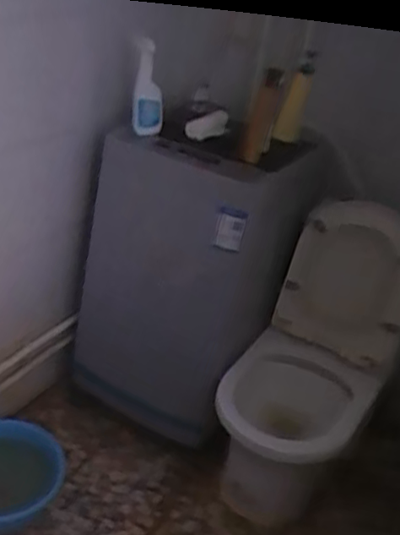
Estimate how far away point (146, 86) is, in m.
1.379
